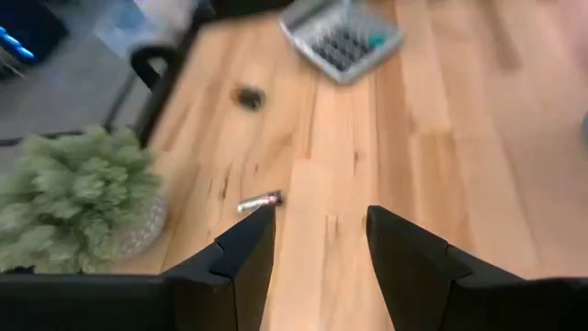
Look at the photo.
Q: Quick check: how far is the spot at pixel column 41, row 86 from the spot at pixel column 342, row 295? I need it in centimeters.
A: 344.0 centimeters
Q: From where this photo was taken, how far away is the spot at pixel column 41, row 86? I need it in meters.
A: 2.646 meters
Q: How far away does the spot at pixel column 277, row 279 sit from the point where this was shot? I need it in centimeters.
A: 28.3 centimeters
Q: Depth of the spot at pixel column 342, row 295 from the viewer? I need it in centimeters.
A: 26.2 centimeters
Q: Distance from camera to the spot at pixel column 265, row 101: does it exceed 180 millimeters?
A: yep
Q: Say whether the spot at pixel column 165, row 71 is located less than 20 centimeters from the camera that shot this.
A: nope
